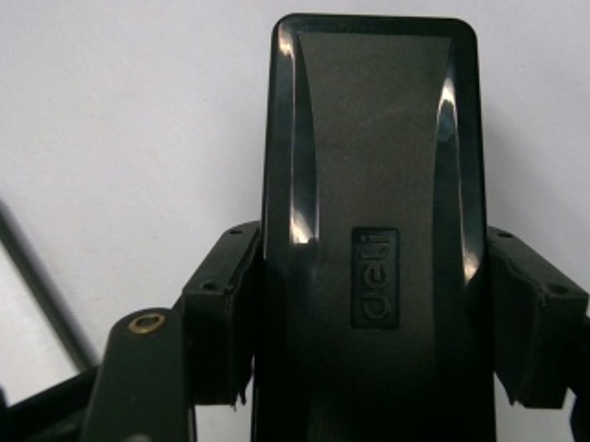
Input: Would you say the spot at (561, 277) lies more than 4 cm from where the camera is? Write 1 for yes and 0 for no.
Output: 1
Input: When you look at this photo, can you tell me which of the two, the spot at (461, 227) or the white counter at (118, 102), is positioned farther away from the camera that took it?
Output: white counter at (118, 102)
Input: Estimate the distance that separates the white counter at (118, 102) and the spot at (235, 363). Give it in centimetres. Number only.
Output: 12.8
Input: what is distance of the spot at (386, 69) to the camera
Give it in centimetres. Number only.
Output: 8.1
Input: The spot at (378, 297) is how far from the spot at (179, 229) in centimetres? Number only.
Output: 8.9
